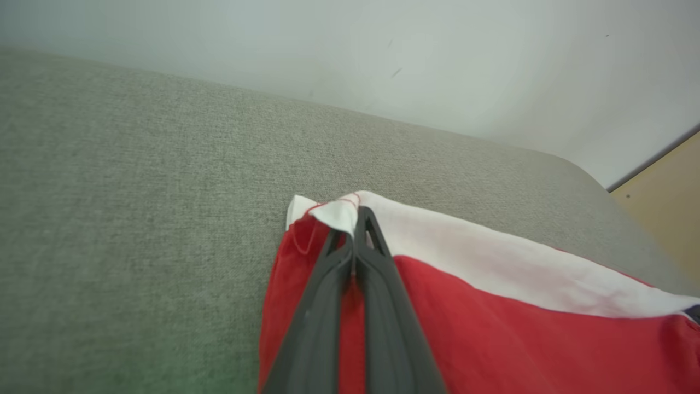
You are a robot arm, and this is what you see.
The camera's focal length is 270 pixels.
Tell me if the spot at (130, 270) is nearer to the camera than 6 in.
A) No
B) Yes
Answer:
B
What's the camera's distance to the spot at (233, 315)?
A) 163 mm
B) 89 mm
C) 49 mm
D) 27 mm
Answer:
B
